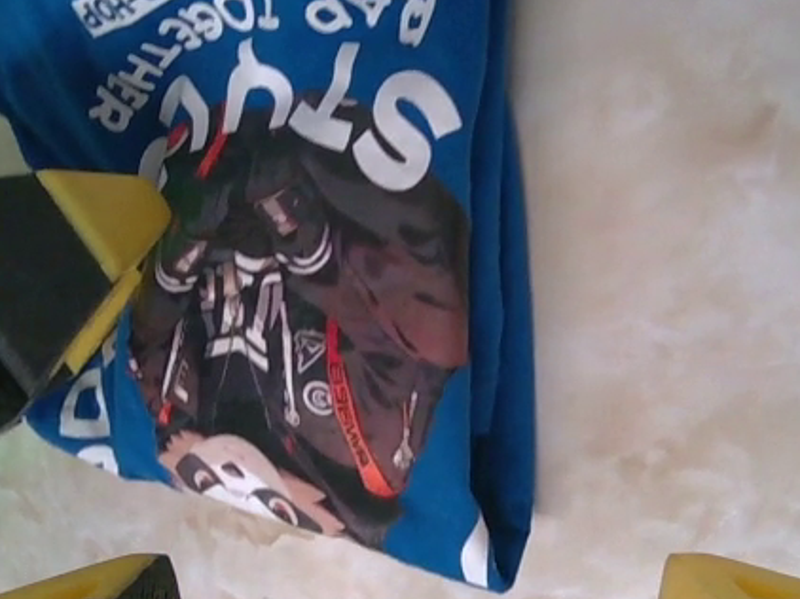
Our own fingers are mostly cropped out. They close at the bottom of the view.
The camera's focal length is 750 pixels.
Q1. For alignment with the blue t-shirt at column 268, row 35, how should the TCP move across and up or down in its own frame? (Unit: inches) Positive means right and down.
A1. -1.6, -2.0

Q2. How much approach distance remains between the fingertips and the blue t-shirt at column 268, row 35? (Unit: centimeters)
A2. 15.4

